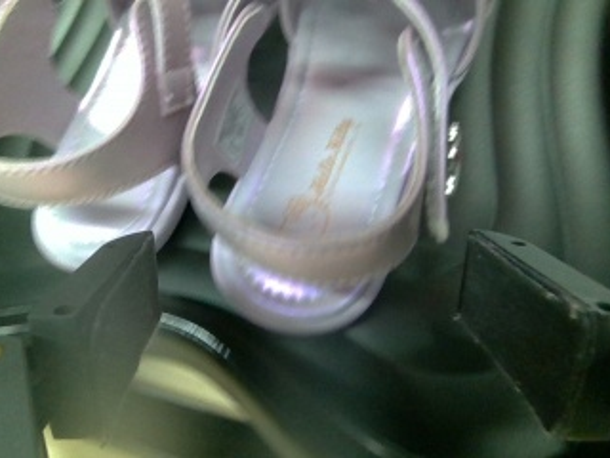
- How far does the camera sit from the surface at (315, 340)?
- Maybe 12.6 centimetres.
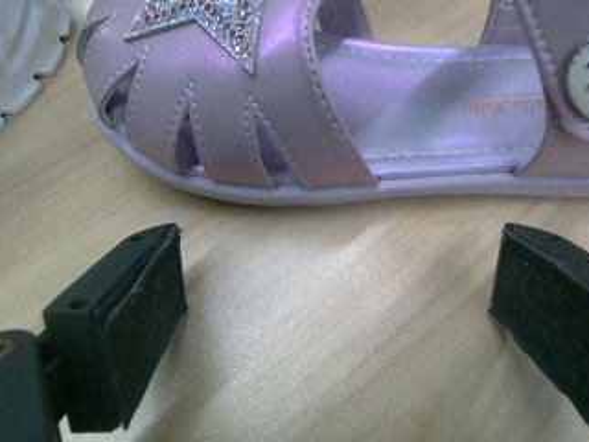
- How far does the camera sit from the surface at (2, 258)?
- Maybe 10.9 centimetres.
